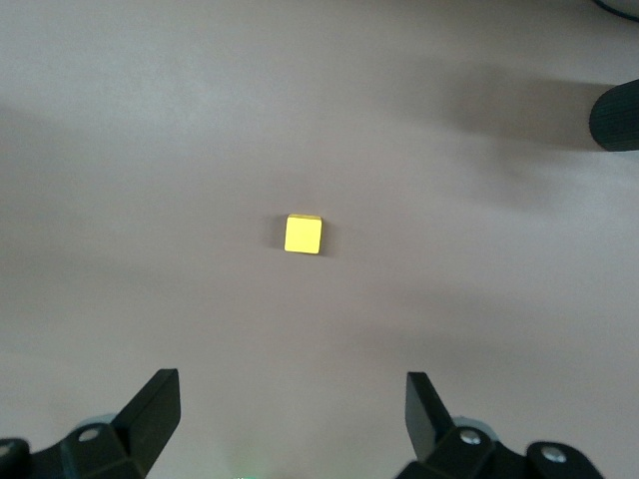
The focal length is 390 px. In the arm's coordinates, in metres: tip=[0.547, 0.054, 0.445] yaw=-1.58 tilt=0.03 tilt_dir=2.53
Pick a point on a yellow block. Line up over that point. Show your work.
Yellow block: at (303, 227)
Spot straight below the gripper: (316, 243)
Offset right in the image ≈ -0.019 m
Offset up in the image ≈ 0.024 m
Image right, in the arm's axes = (cos(yaw), sin(yaw)) = (cos(-1.58), sin(-1.58)) = (-0.009, -1.000)
Image up, in the arm's axes = (-sin(yaw), cos(yaw)) = (1.000, -0.009)
Move = offset right · image right + offset up · image up = -0.019 · (-0.009, -1.000) + 0.024 · (1.000, -0.009) = (0.024, 0.019) m
Goal = tip + move = (0.547, 0.054) + (0.024, 0.019) = (0.571, 0.073) m
Distance to move = √(0.024² + 0.019²) = 0.031 m
Already lined up (within 0.02 m)? 0.031 ≥ 0.02, so no
